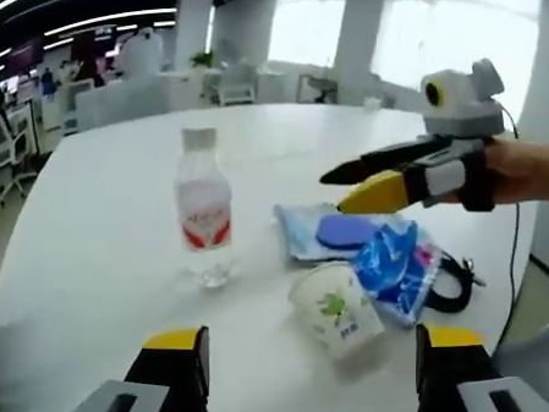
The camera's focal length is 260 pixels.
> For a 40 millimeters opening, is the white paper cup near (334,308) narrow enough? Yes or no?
no
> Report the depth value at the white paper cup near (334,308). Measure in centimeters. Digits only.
21
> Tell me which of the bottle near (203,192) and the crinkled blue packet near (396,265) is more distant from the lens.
crinkled blue packet
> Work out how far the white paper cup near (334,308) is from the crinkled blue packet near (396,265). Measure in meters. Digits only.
0.13
